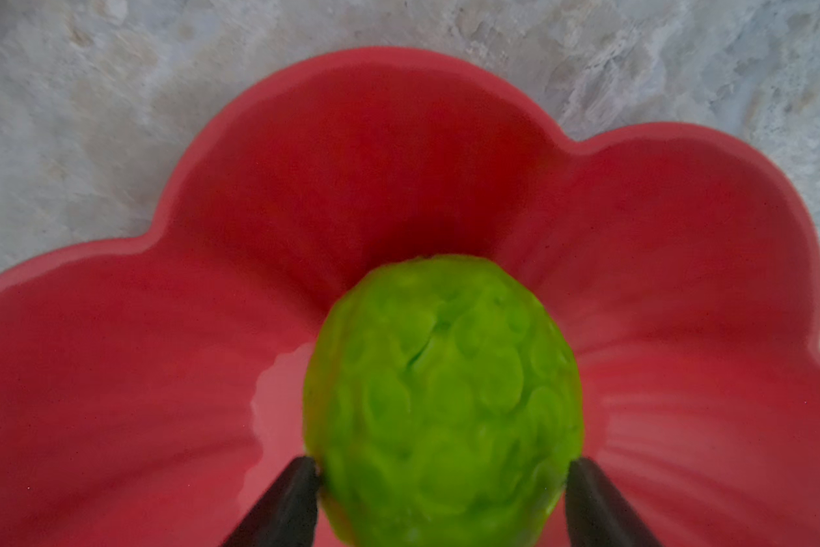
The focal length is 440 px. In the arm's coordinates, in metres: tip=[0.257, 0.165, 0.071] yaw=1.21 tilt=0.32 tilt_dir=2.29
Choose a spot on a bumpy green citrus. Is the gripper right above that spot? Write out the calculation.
Bumpy green citrus: pixel (443, 417)
Where the gripper would land: (451, 482)
Offset right in the picture ≈ -0.002 m
Offset up in the picture ≈ 0.016 m
Picture right, in the arm's axes = (cos(yaw), sin(yaw)) = (cos(1.21), sin(1.21)) = (0.353, 0.936)
Picture up, in the arm's axes = (-sin(yaw), cos(yaw)) = (-0.936, 0.353)
Move = offset right · picture right + offset up · picture up = -0.002 · (0.353, 0.936) + 0.016 · (-0.936, 0.353) = (-0.016, 0.004) m
Goal = tip + move = (0.257, 0.165) + (-0.016, 0.004) = (0.241, 0.169) m
Length of the move = √((-0.016)² + 0.004²) = 0.016 m
Lined up (within 0.02 m)? 0.016 < 0.02, so yes
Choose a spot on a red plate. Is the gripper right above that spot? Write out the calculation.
Red plate: pixel (53, 383)
Where the gripper would land: (451, 482)
Offset right in the picture ≈ -0.089 m
Offset up in the picture ≈ 0.017 m
Picture right, in the arm's axes = (cos(yaw), sin(yaw)) = (cos(1.21), sin(1.21)) = (0.353, 0.936)
Picture up, in the arm's axes = (-sin(yaw), cos(yaw)) = (-0.936, 0.353)
Move = offset right · picture right + offset up · picture up = -0.089 · (0.353, 0.936) + 0.017 · (-0.936, 0.353) = (-0.047, -0.077) m
Goal = tip + move = (0.257, 0.165) + (-0.047, -0.077) = (0.210, 0.088) m
Length of the move = √((-0.047)² + (-0.077)²) = 0.090 m
Lined up (within 0.02 m)? 0.090 ≥ 0.02, so no
